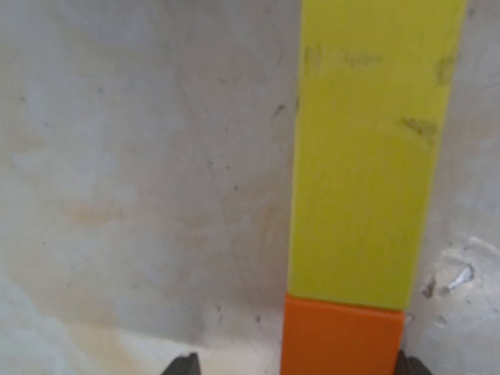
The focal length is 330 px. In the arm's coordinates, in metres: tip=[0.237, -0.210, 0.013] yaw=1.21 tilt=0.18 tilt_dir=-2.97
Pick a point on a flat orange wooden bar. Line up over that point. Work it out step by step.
Flat orange wooden bar: at (338, 359)
Spot straight below the gripper: (286, 367)
Offset right in the picture ≈ 0.013 m
Offset up in the picture ≈ 0.014 m
Picture right, in the arm's axes = (cos(yaw), sin(yaw)) = (cos(1.21), sin(1.21)) = (0.353, 0.936)
Picture up, in the arm's axes = (-sin(yaw), cos(yaw)) = (-0.936, 0.353)
Move = offset right × picture right + offset up × picture up = 0.013 × (0.353, 0.936) + 0.014 × (-0.936, 0.353) = (-0.009, 0.017) m
Target = tip + move = (0.237, -0.210) + (-0.009, 0.017) = (0.228, -0.193) m
Length of the move = √((-0.009)² + 0.017²) = 0.019 m
Lined up to begin with (within 0.02 m)? 0.019 < 0.02, so yes
